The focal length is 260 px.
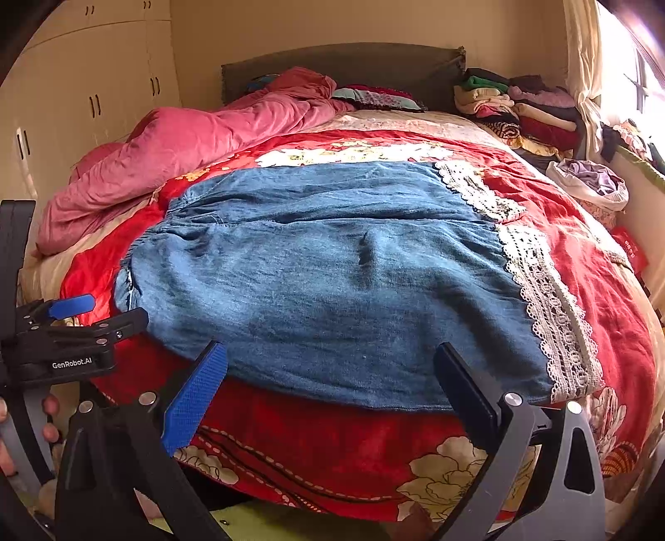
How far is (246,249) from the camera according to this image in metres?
0.243

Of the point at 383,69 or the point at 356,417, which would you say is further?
the point at 383,69

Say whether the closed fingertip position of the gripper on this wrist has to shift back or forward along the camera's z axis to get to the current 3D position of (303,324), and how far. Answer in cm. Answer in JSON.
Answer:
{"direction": "forward", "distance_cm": 5.1}

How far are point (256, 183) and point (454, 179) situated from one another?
32.3 cm

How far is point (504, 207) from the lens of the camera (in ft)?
0.889

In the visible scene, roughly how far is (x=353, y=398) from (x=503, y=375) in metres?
0.101

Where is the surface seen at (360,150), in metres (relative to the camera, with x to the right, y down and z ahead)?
(0.067, -0.266, 0.502)

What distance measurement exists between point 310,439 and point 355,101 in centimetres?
180.5

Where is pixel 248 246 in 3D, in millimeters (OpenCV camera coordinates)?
(-81, -28, 246)

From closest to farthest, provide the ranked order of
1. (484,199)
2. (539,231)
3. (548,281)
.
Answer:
(548,281) < (539,231) < (484,199)

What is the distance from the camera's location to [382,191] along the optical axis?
0.322 meters

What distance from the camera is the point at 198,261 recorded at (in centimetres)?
23.9

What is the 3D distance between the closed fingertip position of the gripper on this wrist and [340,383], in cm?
3.6

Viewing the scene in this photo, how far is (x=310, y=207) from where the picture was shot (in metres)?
0.280

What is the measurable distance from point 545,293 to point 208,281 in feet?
1.024

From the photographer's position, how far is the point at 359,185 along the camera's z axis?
0.343 m

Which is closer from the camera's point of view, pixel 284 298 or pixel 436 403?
pixel 436 403

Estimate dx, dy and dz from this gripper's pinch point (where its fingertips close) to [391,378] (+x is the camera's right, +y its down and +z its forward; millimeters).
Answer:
(37, 28, 17)

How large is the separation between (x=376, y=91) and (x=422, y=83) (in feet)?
1.484

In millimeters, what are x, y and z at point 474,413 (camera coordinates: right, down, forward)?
(50, 48, 69)

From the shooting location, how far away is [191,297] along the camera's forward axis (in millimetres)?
193

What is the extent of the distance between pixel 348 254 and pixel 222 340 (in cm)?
12.9

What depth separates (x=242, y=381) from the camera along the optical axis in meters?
0.157

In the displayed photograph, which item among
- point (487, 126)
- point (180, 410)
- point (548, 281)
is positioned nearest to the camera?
point (180, 410)

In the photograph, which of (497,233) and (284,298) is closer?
(284,298)

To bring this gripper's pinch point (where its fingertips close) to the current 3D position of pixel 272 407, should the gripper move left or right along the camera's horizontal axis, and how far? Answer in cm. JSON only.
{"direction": "left", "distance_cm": 4.0}

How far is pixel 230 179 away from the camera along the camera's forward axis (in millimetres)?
361
